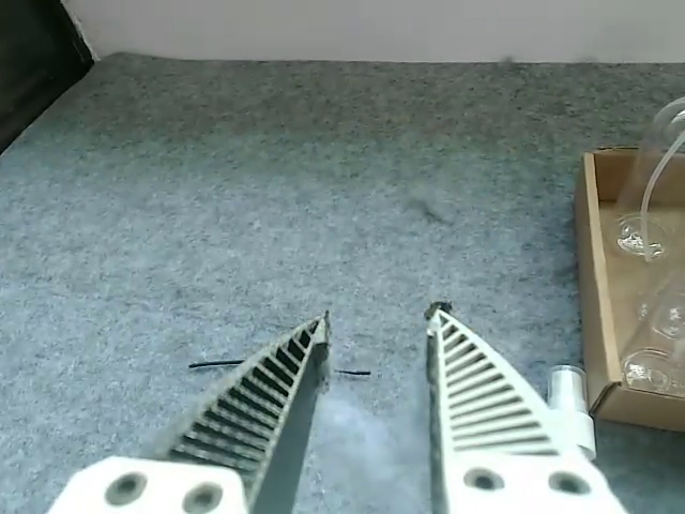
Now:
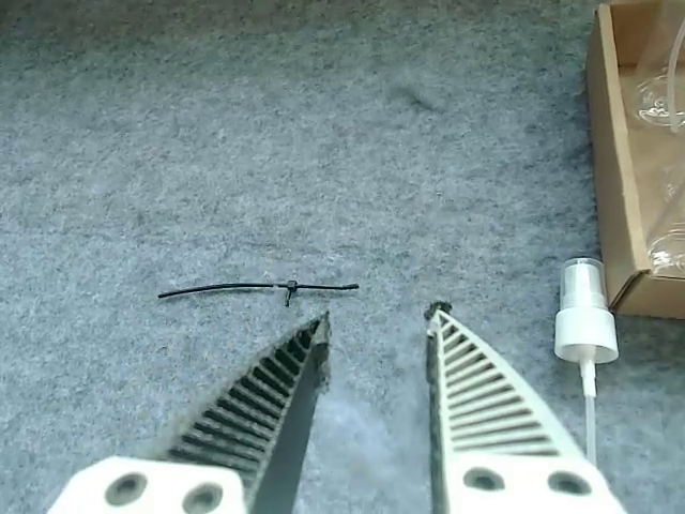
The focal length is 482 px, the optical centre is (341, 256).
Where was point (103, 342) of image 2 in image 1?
[134, 404]
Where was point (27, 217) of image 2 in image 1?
[74, 282]
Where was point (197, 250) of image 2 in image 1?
[227, 326]
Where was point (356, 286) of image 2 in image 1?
[369, 372]
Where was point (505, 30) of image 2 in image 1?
[507, 160]
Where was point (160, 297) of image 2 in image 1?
[190, 366]
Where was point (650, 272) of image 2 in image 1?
[621, 384]
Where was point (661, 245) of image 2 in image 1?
[636, 359]
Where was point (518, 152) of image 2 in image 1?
[515, 266]
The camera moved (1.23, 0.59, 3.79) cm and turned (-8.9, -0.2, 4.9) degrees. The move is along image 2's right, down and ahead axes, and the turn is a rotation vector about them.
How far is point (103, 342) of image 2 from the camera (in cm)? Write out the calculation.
Match in image 1: (134, 404)
Lens distortion: small
Corrected for the turn = (134, 404) rotated by (8.9, 0.2, -4.9) degrees = (153, 341)
Parallax in x = 153 - 103 = 50 px
Pixels from centre = 153 - 341 = -188 px
Depth = (focal length × move right - pixels from centre × move ahead) / parallax = (482 × 1.23 - (-188) × 3.79) / 50 = (592.86 - (-712.52)) / 50 = 1305.38 / 50 = 26.1 cm
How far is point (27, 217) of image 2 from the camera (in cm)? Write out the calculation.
Match in image 1: (74, 282)
Lens distortion: small
Corrected for the turn = (74, 282) rotated by (8.9, 0.2, -4.9) degrees = (76, 230)
Parallax in x = 76 - 27 = 49 px
Pixels from centre = 76 - 341 = -265 px
Depth = (focal length × move right - pixels from centre × move ahead) / parallax = (482 × 1.23 - (-265) × 3.79) / 49 = (592.86 - (-1004.35)) / 49 = 1597.21 / 49 = 32.6 cm
